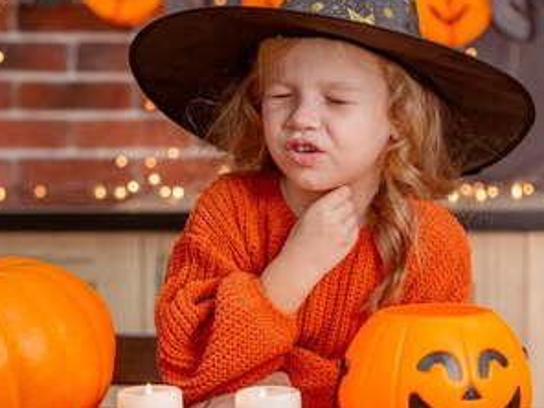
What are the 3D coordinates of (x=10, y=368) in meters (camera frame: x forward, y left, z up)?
(1.22, 0.21, -0.13)

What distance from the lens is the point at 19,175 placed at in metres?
3.17

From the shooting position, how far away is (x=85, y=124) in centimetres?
314

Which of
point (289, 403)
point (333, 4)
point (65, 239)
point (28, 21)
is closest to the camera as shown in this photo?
point (289, 403)

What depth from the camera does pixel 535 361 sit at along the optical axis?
8.64 feet

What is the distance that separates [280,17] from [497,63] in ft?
5.72

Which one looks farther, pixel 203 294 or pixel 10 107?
pixel 10 107

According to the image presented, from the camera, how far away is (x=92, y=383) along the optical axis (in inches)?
50.1

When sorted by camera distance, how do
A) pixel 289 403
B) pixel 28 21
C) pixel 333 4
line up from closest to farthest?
pixel 289 403 → pixel 333 4 → pixel 28 21

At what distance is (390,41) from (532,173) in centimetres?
174

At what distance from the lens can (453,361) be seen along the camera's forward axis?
3.93 ft

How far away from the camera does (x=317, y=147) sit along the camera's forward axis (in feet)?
4.99

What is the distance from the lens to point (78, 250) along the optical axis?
2653 millimetres

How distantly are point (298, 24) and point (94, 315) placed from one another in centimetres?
36

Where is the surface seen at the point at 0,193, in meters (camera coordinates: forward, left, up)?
(3.04, 0.55, 0.02)

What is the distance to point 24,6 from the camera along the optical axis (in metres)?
3.13

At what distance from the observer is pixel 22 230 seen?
2634mm

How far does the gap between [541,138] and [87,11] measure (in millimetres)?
995

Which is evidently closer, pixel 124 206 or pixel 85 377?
pixel 85 377

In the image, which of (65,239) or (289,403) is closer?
(289,403)

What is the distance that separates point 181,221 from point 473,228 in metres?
0.51

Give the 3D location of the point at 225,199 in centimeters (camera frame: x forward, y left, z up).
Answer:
(166, 5, 1)

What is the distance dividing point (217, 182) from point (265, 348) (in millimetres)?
298
